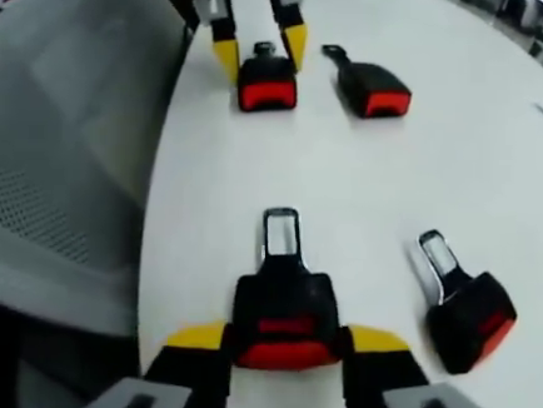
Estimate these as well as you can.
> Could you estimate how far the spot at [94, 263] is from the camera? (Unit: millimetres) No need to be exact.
About 128 millimetres
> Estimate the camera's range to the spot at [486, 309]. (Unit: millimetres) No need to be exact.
About 96 millimetres
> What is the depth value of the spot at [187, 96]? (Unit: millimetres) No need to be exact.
About 241 millimetres
